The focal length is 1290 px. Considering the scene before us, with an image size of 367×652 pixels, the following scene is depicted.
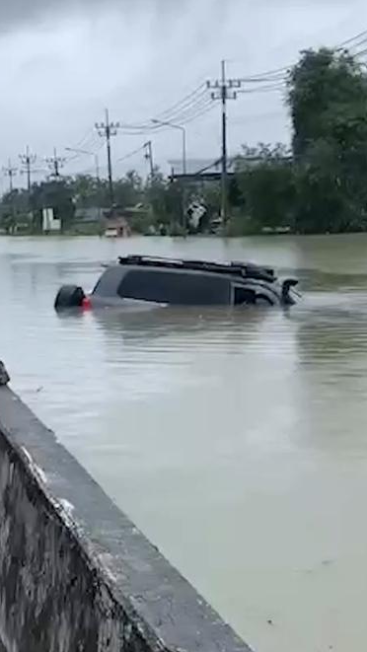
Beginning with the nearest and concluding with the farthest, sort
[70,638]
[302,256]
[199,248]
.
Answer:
[70,638] < [302,256] < [199,248]

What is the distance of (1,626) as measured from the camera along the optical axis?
559 cm

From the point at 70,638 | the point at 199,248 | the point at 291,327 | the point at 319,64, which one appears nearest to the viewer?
the point at 70,638

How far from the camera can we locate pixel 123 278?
25274 mm

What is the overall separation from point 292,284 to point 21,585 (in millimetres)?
19763

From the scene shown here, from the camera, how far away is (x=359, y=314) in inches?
903

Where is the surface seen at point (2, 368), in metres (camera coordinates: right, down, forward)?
(-1.14, 0.27, 8.18)

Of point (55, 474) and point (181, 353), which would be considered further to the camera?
point (181, 353)

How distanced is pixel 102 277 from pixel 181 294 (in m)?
2.29

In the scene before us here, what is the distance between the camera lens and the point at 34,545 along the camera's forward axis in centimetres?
523

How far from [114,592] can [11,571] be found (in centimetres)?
176

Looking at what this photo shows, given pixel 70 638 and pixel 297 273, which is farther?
pixel 297 273

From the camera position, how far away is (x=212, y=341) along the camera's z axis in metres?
18.6

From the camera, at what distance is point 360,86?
258ft

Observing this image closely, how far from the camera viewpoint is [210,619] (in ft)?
12.0

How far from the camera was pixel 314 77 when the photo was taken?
79752 mm

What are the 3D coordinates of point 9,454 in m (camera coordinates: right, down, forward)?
(-0.82, 0.60, 6.10)

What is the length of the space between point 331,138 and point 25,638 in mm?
73249

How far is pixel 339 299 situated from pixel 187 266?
3.53 m

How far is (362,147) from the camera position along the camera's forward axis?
75352mm

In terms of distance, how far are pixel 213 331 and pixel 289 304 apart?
4.34 metres

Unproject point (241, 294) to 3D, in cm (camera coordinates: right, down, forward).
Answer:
(107, -58, 2397)
